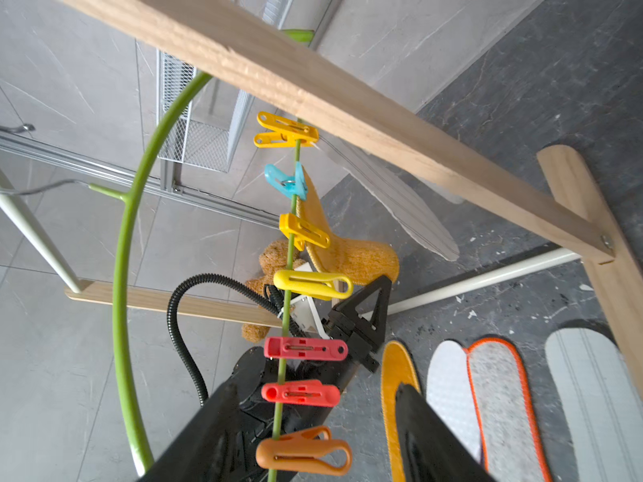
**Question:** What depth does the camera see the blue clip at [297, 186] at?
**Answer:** 0.240 meters

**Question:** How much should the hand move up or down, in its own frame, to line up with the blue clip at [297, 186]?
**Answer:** up by 0.021 meters

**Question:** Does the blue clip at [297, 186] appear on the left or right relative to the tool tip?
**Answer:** left

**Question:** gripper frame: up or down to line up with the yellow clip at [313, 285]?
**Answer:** down

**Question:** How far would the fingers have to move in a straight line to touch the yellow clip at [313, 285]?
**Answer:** 0.118 meters

